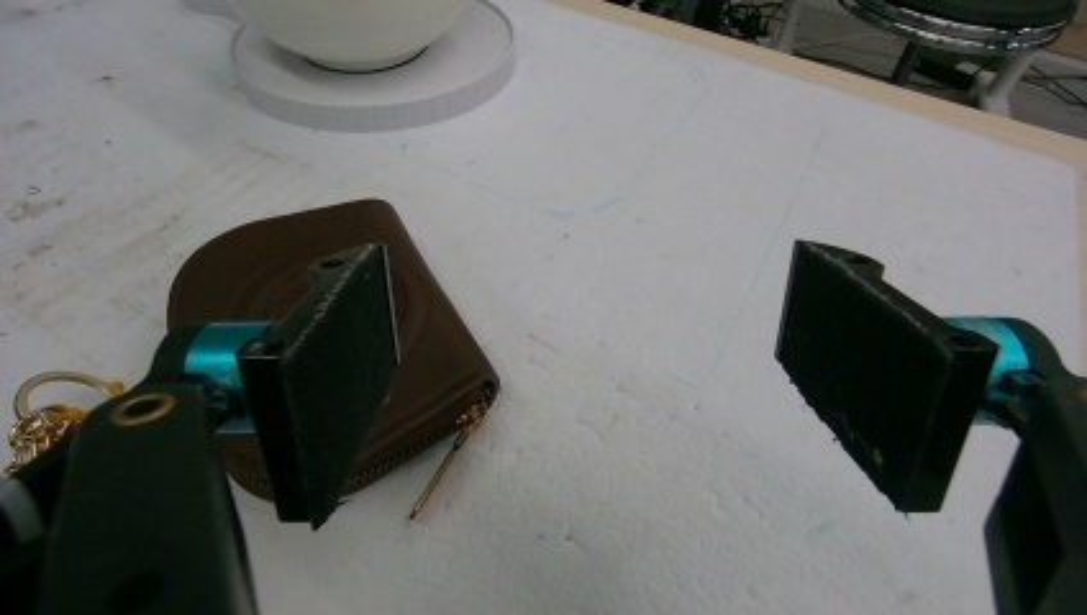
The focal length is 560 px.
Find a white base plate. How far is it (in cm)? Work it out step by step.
Position in the image: (414, 96)
Opposite edges: (242, 86), (515, 57)
Span in the image = √((515 − 242)² + (86 − 57)²) = 275 px
Real span ≈ 15.2 cm
Depth = focal length × real span / span in the image = 560 × 15.2 / 275 = 31.0 cm
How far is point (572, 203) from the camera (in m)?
0.259
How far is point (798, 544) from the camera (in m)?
0.162
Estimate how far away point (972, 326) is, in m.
0.085
